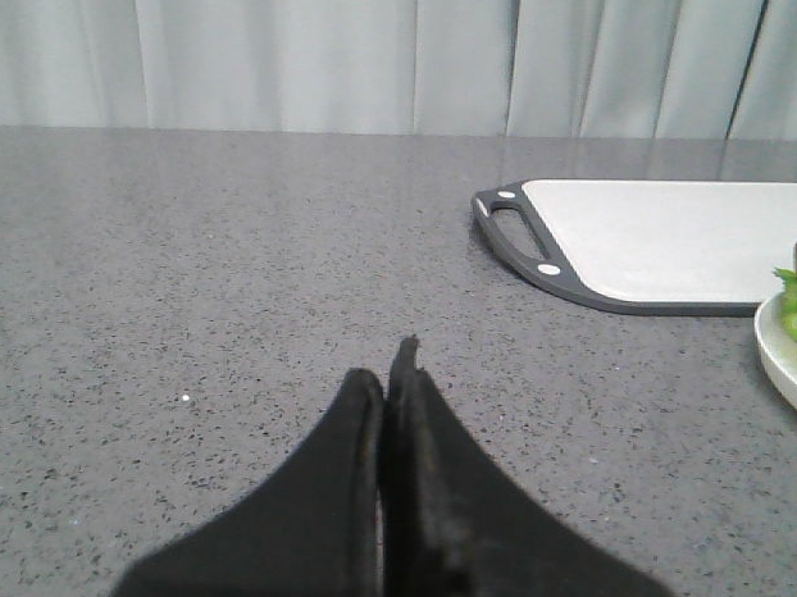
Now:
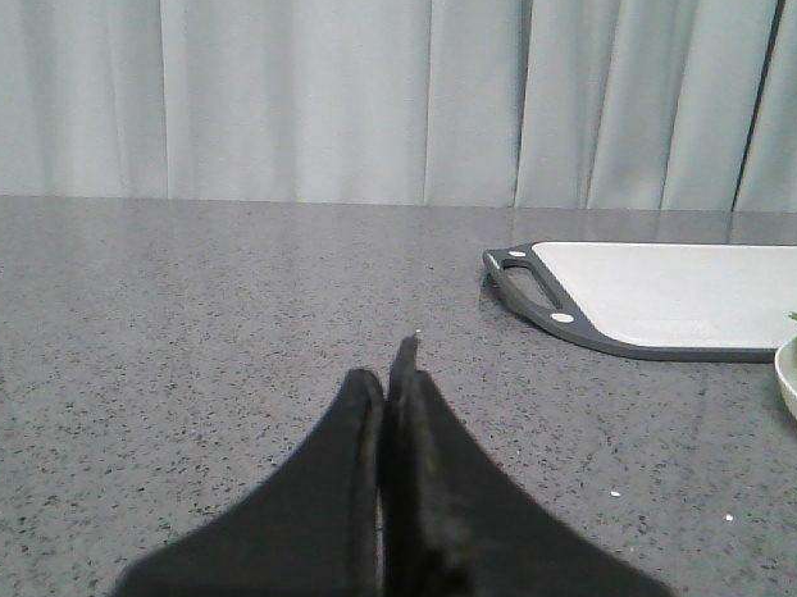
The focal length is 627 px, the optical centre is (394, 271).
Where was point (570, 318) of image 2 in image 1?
[557, 269]
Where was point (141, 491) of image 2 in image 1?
[137, 463]
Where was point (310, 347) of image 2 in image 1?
[299, 304]
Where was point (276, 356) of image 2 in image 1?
[265, 315]
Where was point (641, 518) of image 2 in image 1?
[616, 485]
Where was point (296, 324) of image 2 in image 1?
[285, 277]
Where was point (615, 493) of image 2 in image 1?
[593, 460]
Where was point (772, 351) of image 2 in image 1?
[752, 306]
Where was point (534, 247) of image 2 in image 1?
[524, 187]
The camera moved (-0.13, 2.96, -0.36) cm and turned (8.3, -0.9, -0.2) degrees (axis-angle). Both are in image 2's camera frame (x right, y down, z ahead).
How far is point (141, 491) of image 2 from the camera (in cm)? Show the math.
Same point in image 1: (137, 463)
Lens distortion: small
Corrected for the turn = (137, 463) rotated by (-8.3, 0.9, 0.2) degrees = (133, 565)
Disparity in y = 565 − 491 = 74 px
Pixels from centre = 565 − 271 = 294 px
Depth = (focal length × move down − pixels from centre × move ahead) ÷ disparity = (627 × 2.96 − 294 × (-0.36)) ÷ 74 = (1855.92 − (-105.84)) ÷ 74 = 1961.76 ÷ 74 = 26.5 cm
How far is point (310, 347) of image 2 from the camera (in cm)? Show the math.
Same point in image 1: (299, 304)
Lens distortion: small
Corrected for the turn = (299, 304) rotated by (-8.3, 0.9, 0.2) degrees = (307, 396)
Disparity in y = 396 − 347 = 49 px
Pixels from centre = 396 − 271 = 125 px
Depth = (focal length × move down − pixels from centre × move ahead) ÷ disparity = (627 × 2.96 − 125 × (-0.36)) ÷ 49 = (1855.92 − (-45)) ÷ 49 = 1900.92 ÷ 49 = 38.8 cm
